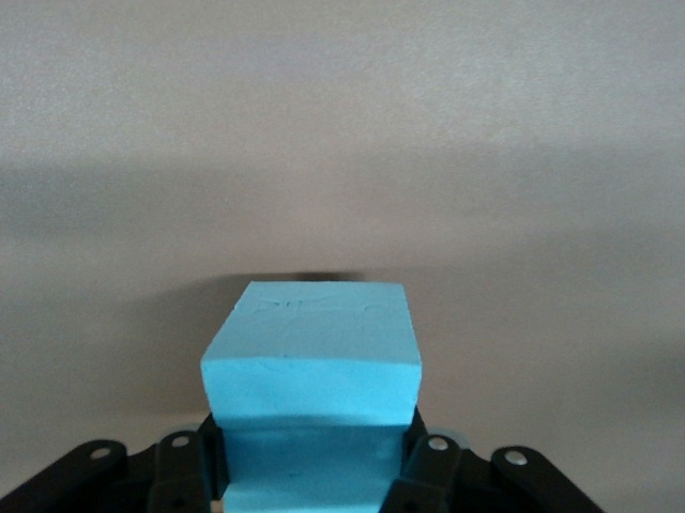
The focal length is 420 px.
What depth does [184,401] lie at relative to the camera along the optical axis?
0.668 ft

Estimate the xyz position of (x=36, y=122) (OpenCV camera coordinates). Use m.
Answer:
(-0.121, -0.055, 0.162)

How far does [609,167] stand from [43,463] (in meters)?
0.31

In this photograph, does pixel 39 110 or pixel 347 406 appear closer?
pixel 347 406

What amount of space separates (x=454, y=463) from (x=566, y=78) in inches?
6.59

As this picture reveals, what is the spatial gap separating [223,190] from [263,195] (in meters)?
0.02

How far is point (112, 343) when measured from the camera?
7.51 inches

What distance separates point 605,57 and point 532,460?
173mm

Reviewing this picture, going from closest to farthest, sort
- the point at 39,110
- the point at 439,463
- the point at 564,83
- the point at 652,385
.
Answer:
the point at 439,463 → the point at 39,110 → the point at 564,83 → the point at 652,385

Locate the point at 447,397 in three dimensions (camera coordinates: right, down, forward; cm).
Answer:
(5.5, 7.3, 22.1)

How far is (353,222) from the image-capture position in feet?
0.62

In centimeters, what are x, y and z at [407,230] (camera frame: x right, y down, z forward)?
(2.8, -1.4, 19.2)

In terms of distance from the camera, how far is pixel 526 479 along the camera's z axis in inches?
3.85

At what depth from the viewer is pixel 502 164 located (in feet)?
0.62

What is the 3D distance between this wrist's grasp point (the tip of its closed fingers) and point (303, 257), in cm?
7.0

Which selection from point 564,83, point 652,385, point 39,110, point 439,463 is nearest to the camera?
point 439,463

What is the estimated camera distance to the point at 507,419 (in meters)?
0.23

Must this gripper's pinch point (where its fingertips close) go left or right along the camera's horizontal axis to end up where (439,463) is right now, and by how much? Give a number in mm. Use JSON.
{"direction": "right", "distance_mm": 34}

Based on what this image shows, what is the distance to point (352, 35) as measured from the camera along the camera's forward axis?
0.545ft

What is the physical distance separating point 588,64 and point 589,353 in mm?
146

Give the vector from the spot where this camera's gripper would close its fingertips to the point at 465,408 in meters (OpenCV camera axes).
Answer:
(0.075, 0.018, 0.061)

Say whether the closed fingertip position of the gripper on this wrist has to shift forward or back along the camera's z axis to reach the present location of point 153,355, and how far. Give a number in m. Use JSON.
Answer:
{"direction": "forward", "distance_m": 0.031}

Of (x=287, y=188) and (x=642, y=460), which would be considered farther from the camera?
(x=642, y=460)

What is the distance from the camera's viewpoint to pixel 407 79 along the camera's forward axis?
0.569ft

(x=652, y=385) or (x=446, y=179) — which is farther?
(x=652, y=385)

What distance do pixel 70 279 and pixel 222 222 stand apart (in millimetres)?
71

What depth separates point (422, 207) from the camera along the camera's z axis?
0.623 feet
